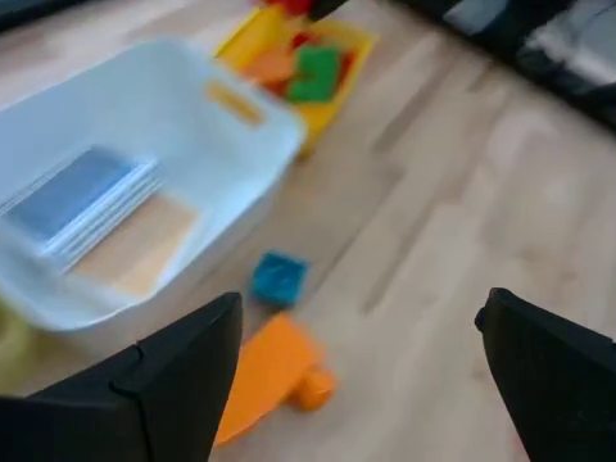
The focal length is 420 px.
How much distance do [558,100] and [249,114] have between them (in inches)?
17.59

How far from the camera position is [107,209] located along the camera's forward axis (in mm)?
264

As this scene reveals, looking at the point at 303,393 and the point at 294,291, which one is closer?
the point at 303,393

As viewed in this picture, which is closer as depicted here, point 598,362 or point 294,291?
point 598,362

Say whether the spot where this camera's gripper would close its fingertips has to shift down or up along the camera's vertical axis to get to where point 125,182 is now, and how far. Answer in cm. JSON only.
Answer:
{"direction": "up", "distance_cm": 5.1}

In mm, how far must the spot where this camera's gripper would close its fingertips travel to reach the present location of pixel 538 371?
44

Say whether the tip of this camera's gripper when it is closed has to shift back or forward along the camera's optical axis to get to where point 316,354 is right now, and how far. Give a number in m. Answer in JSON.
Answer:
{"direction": "forward", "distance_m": 0.147}

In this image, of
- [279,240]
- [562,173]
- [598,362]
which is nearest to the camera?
[598,362]

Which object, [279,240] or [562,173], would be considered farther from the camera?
[562,173]

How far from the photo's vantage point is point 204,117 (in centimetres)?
34.0

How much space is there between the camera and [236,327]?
10.1 centimetres

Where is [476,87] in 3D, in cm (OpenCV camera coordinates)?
(21.1, -17.9, 51.1)

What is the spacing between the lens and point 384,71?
0.484m

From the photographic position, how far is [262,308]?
0.974 feet

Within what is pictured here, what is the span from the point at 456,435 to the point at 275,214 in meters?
0.210

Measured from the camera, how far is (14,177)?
0.899 ft

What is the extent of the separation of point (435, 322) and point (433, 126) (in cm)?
23.0

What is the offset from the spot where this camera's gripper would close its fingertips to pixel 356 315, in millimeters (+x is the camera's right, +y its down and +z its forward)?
(22, 43, 202)

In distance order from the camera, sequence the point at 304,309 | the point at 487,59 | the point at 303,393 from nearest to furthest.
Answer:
the point at 303,393 → the point at 304,309 → the point at 487,59

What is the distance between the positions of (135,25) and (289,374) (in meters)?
0.384

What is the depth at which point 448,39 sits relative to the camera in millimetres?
558

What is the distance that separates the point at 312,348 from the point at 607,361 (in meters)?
0.205

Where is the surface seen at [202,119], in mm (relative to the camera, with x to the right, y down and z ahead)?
(-86, -90, 342)

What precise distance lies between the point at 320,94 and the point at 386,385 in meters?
0.253

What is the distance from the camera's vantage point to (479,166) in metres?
0.433

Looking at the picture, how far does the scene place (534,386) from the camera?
8.0 centimetres

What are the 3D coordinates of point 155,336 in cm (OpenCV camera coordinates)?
(-2.9, 2.0, 8.0)
